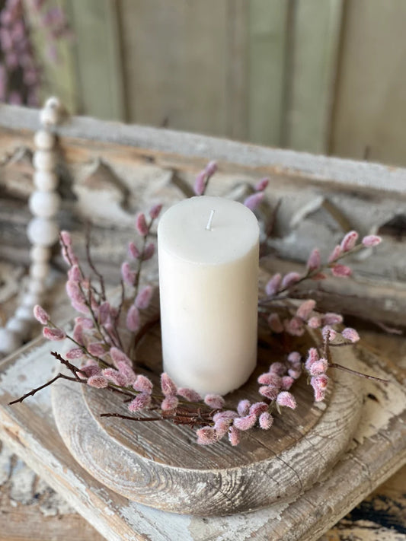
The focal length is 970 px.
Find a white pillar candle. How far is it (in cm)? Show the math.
Position in the image: (208, 292)
Endpoints: (206, 196), (209, 391)
Size in pixels = sqrt((209 - 206)**2 + (391 - 196)**2) = 195 px
Physical size ~ 14.4 cm
Distance = focal length * physical size / size in pixels = 970 * 14.4 / 195 = 71.6 cm
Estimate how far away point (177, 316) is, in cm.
72.6
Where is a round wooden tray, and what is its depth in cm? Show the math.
Position in the image: (218, 465)
Endpoints: (68, 447), (351, 435)
Size in pixels = sqrt((351 - 68)**2 + (447 - 435)**2) = 283 px
Physical size ~ 21.5 cm
Distance = focal length * physical size / size in pixels = 970 * 21.5 / 283 = 73.7 cm
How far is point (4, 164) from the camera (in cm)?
99.7
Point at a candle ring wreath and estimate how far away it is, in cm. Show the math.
Position in the image: (174, 402)
Endpoints: (43, 335), (357, 335)
Size in pixels = 357 - 43 = 314 px
Physical size ~ 25.1 cm
Distance = focal length * physical size / size in pixels = 970 * 25.1 / 314 = 77.5 cm
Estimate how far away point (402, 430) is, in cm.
79.3
